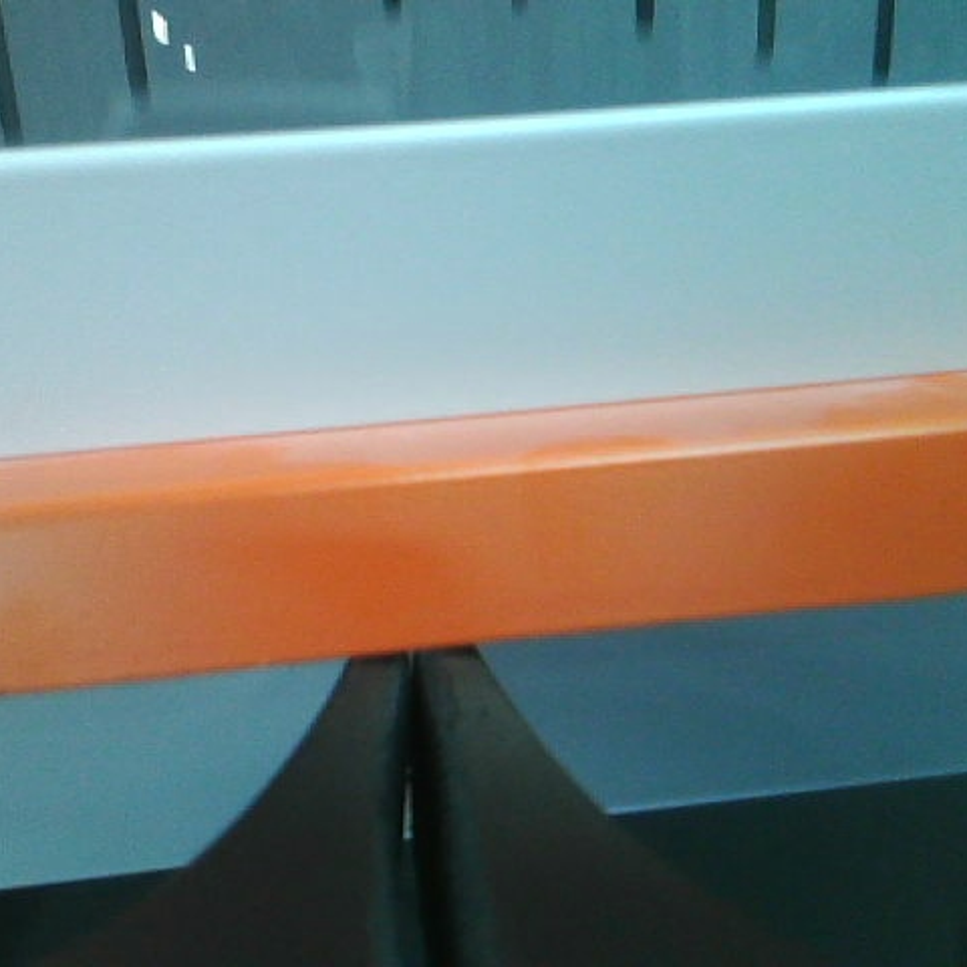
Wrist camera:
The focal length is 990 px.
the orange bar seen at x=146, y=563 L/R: Left.
